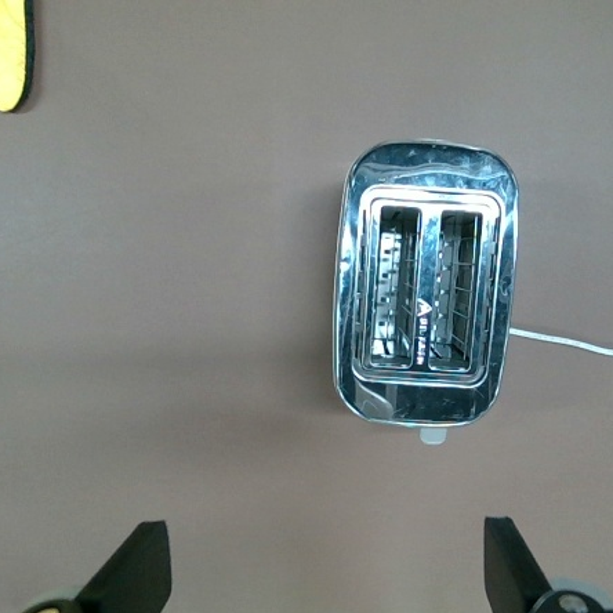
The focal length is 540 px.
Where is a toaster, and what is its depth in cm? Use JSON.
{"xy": [424, 272], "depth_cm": 46.0}
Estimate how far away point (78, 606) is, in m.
0.112
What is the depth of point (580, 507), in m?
0.678
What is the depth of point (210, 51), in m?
0.606
